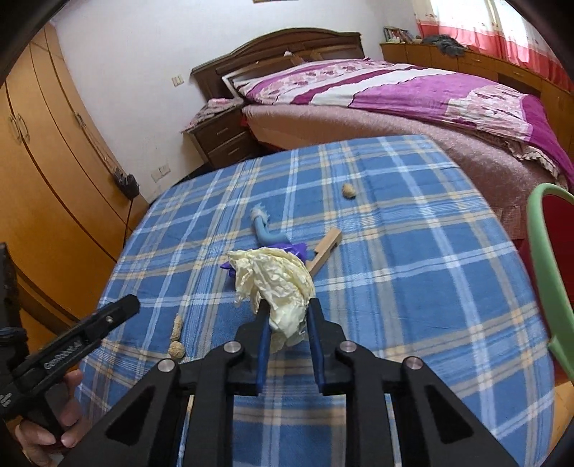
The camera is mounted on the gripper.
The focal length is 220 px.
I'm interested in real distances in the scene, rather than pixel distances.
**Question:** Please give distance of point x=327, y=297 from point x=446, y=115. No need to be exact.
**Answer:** 71 cm.

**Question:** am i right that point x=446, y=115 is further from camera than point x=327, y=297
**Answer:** Yes.

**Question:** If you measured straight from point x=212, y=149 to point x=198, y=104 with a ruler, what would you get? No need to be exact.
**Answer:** 53 cm.

